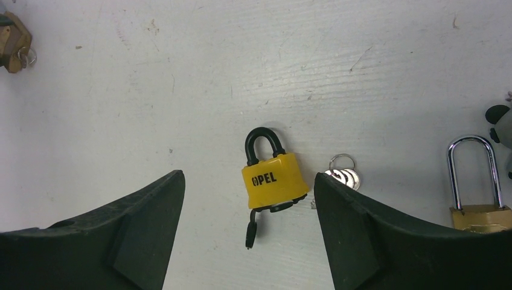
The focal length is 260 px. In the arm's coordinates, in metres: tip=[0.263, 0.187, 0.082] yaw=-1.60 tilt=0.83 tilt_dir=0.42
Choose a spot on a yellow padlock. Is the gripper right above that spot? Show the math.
Yellow padlock: pixel (275, 178)
Spot straight below the gripper: (282, 159)
Offset right in the picture ≈ -0.005 m
Offset up in the picture ≈ -0.014 m
Picture right, in the arm's axes = (cos(yaw), sin(yaw)) = (cos(-1.60), sin(-1.60)) = (-0.029, -1.000)
Picture up, in the arm's axes = (-sin(yaw), cos(yaw)) = (1.000, -0.029)
Move = offset right × picture right + offset up × picture up = -0.005 × (-0.029, -1.000) + (-0.014) × (1.000, -0.029) = (-0.014, 0.005) m
Target = tip + move = (0.263, 0.187) + (-0.014, 0.005) = (0.249, 0.192) m
Length of the move = √((-0.014)² + 0.005²) = 0.015 m
Lined up (within 0.02 m)? 0.015 < 0.02, so yes
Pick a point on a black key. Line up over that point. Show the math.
Black key: pixel (250, 229)
Spot straight below the gripper: (282, 159)
Offset right in the picture ≈ -0.030 m
Offset up in the picture ≈ -0.066 m
Picture right, in the arm's axes = (cos(yaw), sin(yaw)) = (cos(-1.60), sin(-1.60)) = (-0.029, -1.000)
Picture up, in the arm's axes = (-sin(yaw), cos(yaw)) = (1.000, -0.029)
Move = offset right × picture right + offset up × picture up = -0.030 × (-0.029, -1.000) + (-0.066) × (1.000, -0.029) = (-0.065, 0.032) m
Target = tip + move = (0.263, 0.187) + (-0.065, 0.032) = (0.198, 0.219) m
Length of the move = √((-0.065)² + 0.032²) = 0.072 m
Lined up already (within 0.02 m)? 0.072 ≥ 0.02, so no
